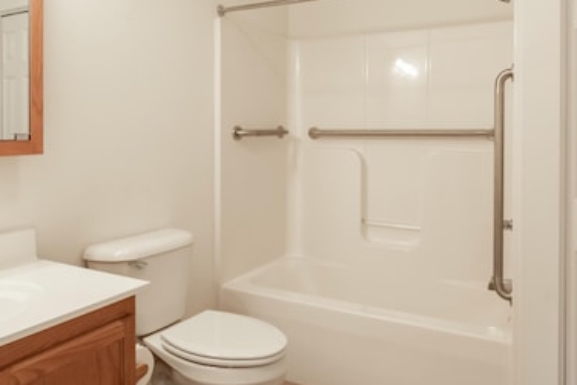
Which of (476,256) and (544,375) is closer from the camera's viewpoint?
(544,375)

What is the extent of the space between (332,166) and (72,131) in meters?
1.65

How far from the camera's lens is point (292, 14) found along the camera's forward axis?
3.20 metres

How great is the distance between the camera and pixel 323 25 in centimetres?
312

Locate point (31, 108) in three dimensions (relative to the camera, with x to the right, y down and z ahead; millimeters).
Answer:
(-867, -288, 1700)

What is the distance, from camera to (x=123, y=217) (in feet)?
7.01

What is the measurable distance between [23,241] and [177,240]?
603 mm

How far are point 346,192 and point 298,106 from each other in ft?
2.10

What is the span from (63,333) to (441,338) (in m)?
1.49

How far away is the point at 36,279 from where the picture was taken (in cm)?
157

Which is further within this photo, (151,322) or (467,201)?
(467,201)

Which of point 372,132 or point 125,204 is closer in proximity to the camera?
point 125,204

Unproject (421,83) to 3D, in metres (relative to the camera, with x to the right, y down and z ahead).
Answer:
(0.77, -0.63, 2.85)

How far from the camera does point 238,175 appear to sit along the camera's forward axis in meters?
2.82

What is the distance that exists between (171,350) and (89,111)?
3.14 ft

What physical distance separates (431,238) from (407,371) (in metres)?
0.87

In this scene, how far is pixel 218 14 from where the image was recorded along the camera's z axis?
8.46 ft

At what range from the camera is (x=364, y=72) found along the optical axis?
3006 mm

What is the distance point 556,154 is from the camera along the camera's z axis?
5.72ft

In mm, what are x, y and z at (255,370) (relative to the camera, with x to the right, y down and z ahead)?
(-112, 609, 1799)

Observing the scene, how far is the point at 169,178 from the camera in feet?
7.80
